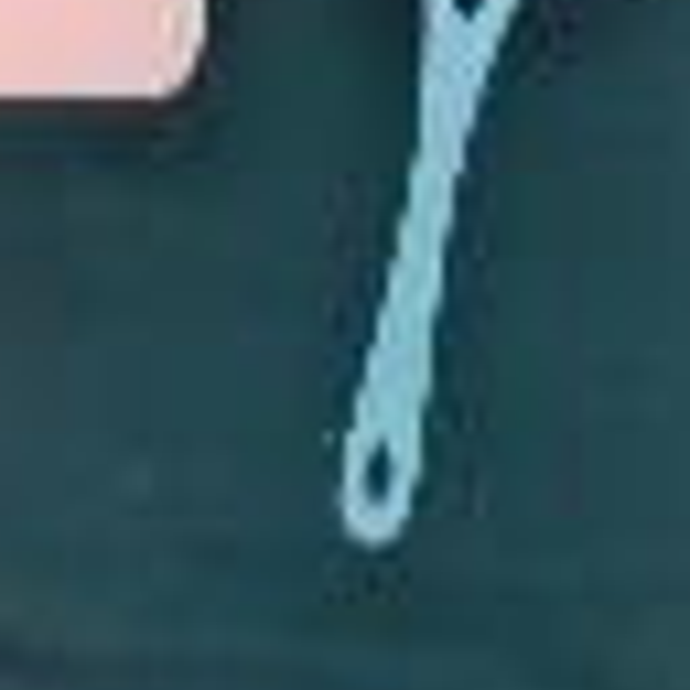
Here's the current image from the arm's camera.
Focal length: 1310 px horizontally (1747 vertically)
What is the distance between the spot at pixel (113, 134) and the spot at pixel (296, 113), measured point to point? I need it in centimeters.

roughly 4.3 centimeters

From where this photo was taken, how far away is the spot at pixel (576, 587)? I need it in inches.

I'd say 13.8 inches.

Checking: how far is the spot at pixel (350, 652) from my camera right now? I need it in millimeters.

Roughly 356 millimeters from the viewpoint.

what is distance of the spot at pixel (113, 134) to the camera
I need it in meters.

0.313 meters.

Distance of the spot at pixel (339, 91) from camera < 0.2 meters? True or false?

false

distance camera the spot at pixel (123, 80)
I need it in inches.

That's 11.1 inches.

